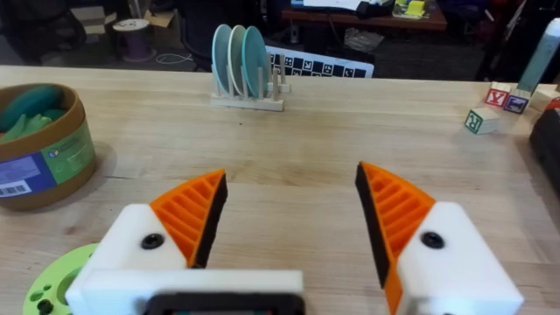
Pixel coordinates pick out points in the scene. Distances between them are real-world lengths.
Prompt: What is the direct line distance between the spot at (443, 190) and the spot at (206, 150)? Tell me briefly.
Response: Looks like 32.2 centimetres.

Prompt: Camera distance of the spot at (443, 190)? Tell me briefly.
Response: Roughly 40.2 centimetres.

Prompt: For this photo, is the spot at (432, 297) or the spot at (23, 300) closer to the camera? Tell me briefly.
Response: It's the spot at (432, 297).

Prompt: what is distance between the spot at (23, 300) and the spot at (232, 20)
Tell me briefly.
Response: Close to 162.5 centimetres.

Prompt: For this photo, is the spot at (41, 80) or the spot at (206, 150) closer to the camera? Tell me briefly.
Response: The spot at (206, 150) sits closer.

